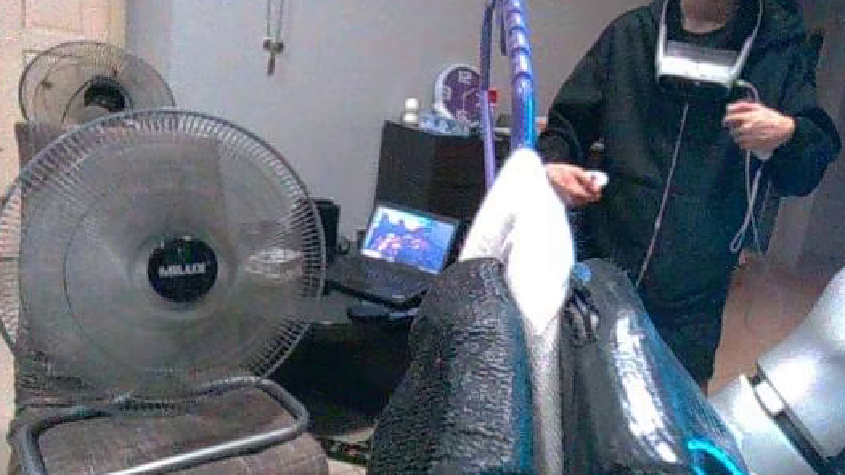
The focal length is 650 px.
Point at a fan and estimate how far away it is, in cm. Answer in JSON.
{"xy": [156, 260], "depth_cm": 94.8}
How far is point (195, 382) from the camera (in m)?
1.04
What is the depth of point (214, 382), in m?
1.06
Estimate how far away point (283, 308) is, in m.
1.08
